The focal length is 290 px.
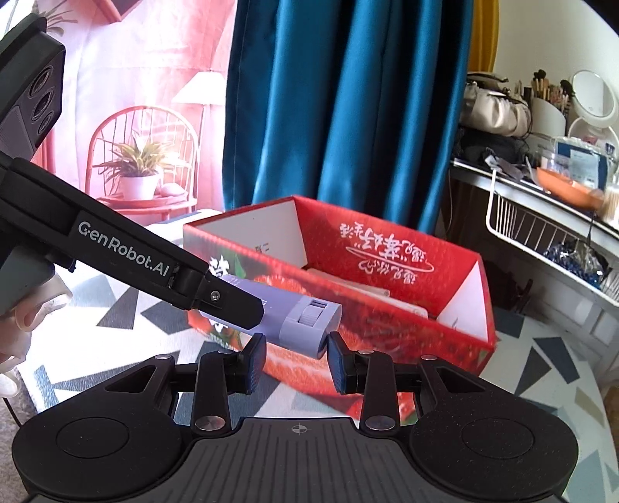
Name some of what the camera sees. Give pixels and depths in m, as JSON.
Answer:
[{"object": "box", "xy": [457, 341], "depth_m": 0.171}]

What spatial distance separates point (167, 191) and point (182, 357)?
0.814 metres

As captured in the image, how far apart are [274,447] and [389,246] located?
0.382 m

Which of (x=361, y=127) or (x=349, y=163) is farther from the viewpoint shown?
(x=349, y=163)

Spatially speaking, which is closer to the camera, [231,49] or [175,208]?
[231,49]

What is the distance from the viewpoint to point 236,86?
20.31 inches

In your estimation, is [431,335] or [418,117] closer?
[431,335]

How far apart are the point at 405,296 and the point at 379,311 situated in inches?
9.22

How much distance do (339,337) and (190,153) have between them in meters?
0.983

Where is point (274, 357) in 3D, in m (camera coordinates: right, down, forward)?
(-0.022, 0.084, 0.269)

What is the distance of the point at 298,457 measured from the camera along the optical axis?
47 mm

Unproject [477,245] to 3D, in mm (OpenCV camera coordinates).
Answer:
(621, -87, 851)

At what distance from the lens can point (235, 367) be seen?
0.092 meters

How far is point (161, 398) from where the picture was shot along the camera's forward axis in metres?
0.068

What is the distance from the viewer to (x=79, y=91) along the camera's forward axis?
0.595 metres

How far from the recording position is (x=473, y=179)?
48.5cm

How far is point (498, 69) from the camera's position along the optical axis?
58.9 cm

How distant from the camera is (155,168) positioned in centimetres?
87.0
